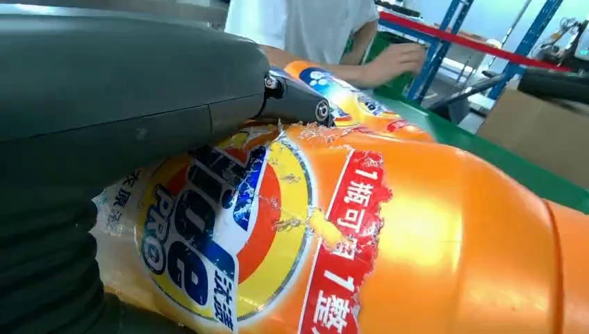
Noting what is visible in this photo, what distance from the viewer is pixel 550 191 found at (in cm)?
51.0

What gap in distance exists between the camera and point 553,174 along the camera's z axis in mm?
545

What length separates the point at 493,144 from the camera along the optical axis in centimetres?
59.2

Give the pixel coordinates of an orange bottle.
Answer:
(417,243)
